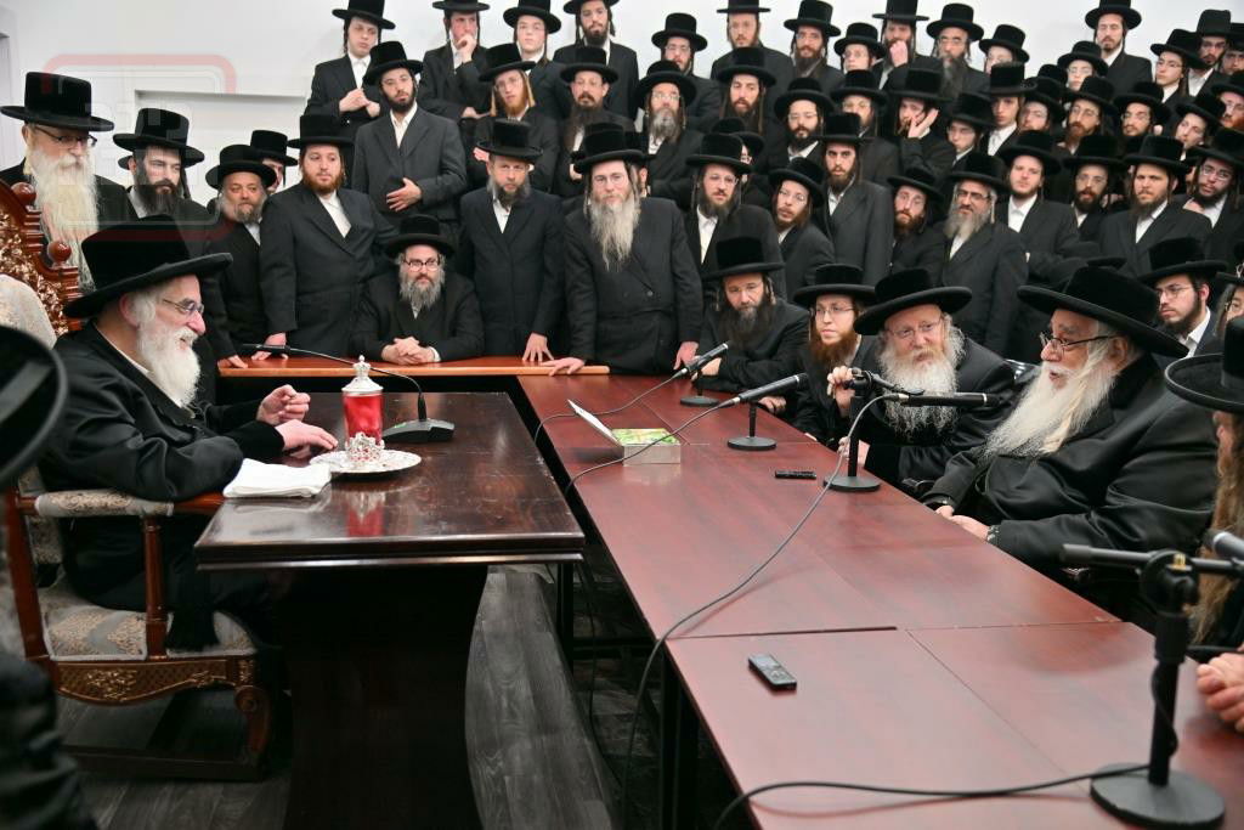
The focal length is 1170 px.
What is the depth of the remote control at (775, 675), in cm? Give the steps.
Opposite edges: (754, 654), (792, 691)
Physical size parallel to the image plane ≈ 7.6 cm
Size in the image = sqrt((792 - 754)^2 + (691 - 654)^2) = 53 px
Distance from the camera = focal length * physical size / size in the image = 1170 * 7.6 / 53 = 167.8 cm
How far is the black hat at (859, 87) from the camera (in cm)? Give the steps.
Opposite edges: (831, 95), (885, 96)
Physical size parallel to the image plane ≈ 29.6 cm
Size in the image = sqrt((885 - 831)^2 + (96 - 95)^2) = 54 px
Distance from the camera = focal length * physical size / size in the image = 1170 * 29.6 / 54 = 641.3 cm
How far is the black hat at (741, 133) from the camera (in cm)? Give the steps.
Opposite edges: (717, 121), (764, 148)
Physical size parallel to the image plane ≈ 27.0 cm
Size in the image = sqrt((764 - 717)^2 + (148 - 121)^2) = 54 px
Distance from the camera = focal length * physical size / size in the image = 1170 * 27.0 / 54 = 585.0 cm
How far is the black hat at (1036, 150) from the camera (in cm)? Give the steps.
Opposite edges: (1000, 153), (1060, 160)
Physical size parallel to the image plane ≈ 28.9 cm
Size in the image = sqrt((1060 - 1000)^2 + (160 - 153)^2) = 60 px
Distance from the camera = focal length * physical size / size in the image = 1170 * 28.9 / 60 = 563.5 cm
